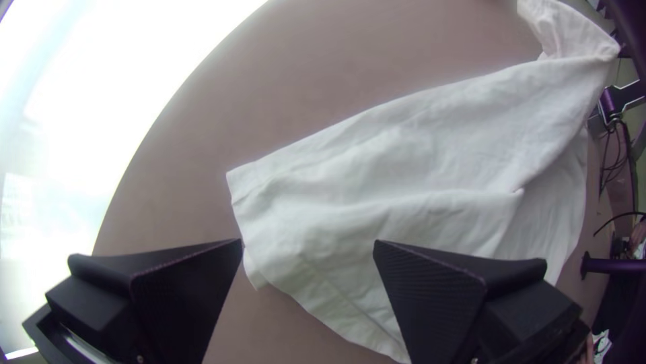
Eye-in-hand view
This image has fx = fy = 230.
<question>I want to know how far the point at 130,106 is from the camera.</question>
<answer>24.4 cm</answer>
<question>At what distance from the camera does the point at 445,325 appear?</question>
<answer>5.2 cm</answer>
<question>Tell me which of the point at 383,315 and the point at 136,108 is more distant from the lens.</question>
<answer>the point at 136,108</answer>
